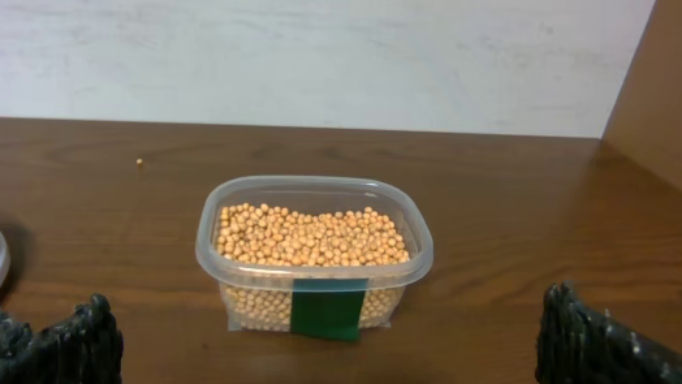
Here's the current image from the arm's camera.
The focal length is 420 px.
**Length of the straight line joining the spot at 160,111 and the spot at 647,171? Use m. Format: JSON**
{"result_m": 0.676}

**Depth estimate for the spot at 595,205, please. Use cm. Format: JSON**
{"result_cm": 50.2}

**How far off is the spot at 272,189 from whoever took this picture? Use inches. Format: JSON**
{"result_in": 13.2}

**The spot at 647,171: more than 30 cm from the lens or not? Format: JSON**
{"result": true}

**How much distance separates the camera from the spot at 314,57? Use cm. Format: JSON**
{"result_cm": 56.8}

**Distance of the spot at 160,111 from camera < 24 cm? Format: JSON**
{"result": false}

